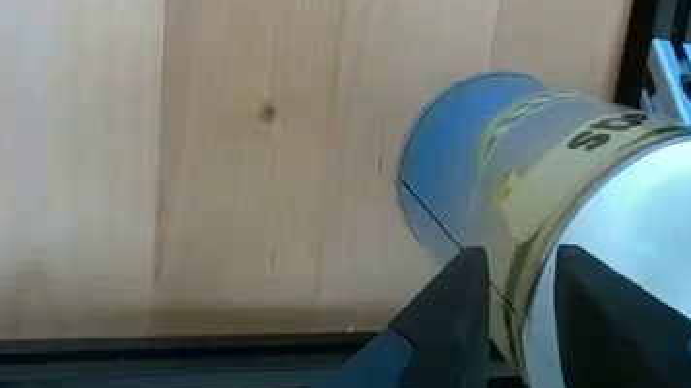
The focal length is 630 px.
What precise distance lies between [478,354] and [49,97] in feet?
0.476

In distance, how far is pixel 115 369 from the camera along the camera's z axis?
19.0 cm

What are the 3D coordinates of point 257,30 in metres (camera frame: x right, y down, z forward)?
(-0.024, -0.046, 0.180)

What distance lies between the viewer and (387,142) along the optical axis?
0.195 metres

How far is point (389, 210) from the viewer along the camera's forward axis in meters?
0.202

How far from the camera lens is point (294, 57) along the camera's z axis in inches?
7.23

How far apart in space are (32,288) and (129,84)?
0.209 ft

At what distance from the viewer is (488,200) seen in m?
0.134

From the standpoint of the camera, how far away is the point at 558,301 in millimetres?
92

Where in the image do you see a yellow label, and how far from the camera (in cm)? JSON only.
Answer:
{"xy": [550, 185], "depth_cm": 11.6}

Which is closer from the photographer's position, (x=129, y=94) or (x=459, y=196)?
(x=459, y=196)

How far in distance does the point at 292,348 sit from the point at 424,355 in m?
0.143

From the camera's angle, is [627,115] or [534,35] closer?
[627,115]

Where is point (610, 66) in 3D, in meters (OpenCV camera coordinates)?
(0.090, -0.043, 0.200)

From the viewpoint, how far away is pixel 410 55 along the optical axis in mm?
188

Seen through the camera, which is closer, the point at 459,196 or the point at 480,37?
the point at 459,196

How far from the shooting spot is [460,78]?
7.60 inches

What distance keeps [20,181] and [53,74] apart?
3.0cm
